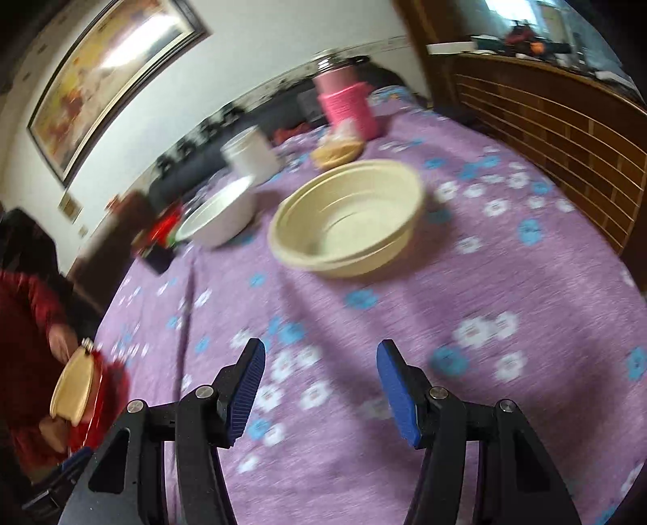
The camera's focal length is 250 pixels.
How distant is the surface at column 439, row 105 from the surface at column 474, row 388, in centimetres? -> The surface at column 474, row 388 and the surface at column 439, row 105 are 132.1cm apart.
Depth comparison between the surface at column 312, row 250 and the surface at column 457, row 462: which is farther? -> Of the pair the surface at column 312, row 250 and the surface at column 457, row 462, the one farther out is the surface at column 312, row 250.
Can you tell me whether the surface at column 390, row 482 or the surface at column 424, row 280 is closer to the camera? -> Of the two, the surface at column 390, row 482 and the surface at column 424, row 280, the one nearest the camera is the surface at column 390, row 482.
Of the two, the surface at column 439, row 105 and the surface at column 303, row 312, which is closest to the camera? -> Comparing the surface at column 439, row 105 and the surface at column 303, row 312, the smaller distance from the camera belongs to the surface at column 303, row 312.
